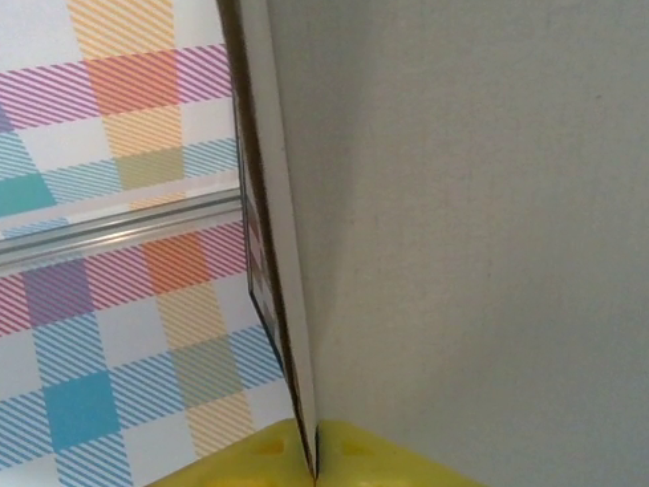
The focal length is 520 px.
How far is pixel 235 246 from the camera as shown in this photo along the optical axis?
0.830 meters

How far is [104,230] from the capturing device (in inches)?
30.47

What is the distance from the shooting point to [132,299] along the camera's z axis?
0.764 m

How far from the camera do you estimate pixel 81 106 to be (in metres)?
0.544

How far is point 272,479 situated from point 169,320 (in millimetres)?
734

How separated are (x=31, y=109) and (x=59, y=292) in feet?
1.048

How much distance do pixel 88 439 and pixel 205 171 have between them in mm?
401

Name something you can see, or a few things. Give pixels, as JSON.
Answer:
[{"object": "thin cardboard panel", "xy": [524, 198]}]

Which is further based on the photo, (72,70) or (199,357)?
(199,357)

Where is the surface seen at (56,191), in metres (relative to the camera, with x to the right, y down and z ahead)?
(-0.351, -0.068, 0.668)

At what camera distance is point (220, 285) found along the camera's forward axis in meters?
0.800

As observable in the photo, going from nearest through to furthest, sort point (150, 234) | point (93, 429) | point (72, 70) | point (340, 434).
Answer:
point (340, 434)
point (72, 70)
point (93, 429)
point (150, 234)

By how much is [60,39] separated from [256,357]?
48.9 centimetres

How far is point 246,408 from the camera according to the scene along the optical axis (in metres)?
0.738

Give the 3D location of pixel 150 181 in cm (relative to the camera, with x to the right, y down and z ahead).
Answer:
(-24.4, -8.7, 72.3)

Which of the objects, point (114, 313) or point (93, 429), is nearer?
point (93, 429)

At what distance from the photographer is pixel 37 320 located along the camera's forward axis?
72.5 centimetres

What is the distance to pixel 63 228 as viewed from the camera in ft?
2.472
